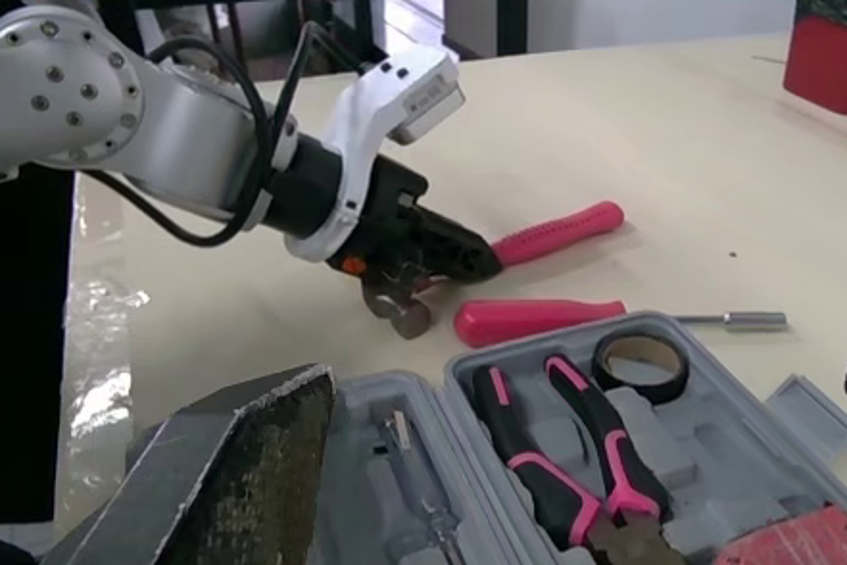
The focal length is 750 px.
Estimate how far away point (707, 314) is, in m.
0.399
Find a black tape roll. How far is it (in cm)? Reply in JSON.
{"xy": [655, 350], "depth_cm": 35.1}
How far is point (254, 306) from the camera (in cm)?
40.4
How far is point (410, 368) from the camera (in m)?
0.359
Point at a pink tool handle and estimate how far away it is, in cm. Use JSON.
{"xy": [548, 237], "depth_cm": 44.0}
